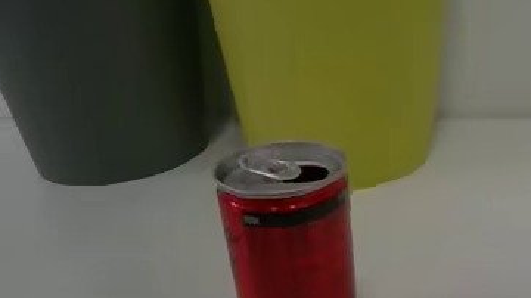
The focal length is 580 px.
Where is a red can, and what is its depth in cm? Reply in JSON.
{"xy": [286, 226], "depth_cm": 21.1}
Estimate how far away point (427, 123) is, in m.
0.47
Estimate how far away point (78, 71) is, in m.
0.43
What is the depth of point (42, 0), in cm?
40.1
